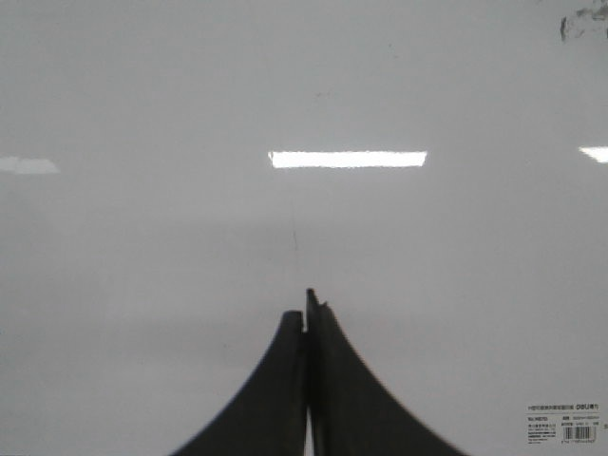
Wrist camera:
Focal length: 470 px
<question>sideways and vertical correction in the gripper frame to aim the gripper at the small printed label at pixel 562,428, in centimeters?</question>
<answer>17 centimeters to the right, then 17 centimeters down</answer>
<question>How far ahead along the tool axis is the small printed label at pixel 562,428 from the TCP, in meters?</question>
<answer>0.14 meters</answer>
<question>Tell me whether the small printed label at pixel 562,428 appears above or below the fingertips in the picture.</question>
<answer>below</answer>
